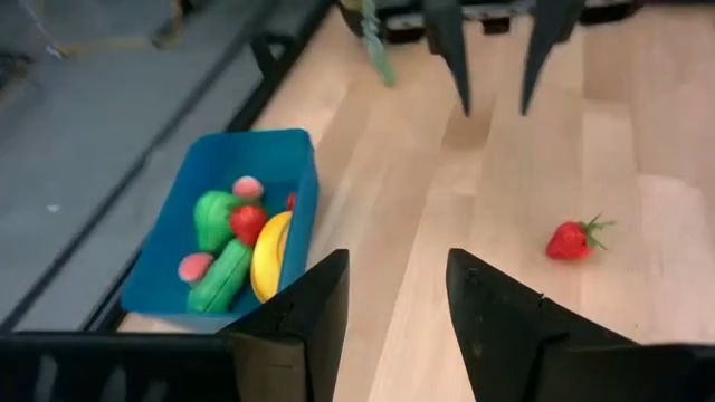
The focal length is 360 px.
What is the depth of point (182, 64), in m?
2.188
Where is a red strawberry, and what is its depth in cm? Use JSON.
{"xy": [572, 243], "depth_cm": 29.0}
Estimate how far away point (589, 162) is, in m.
0.356
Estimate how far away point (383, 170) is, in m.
0.390
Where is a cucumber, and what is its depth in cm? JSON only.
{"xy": [212, 295], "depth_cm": 30.0}
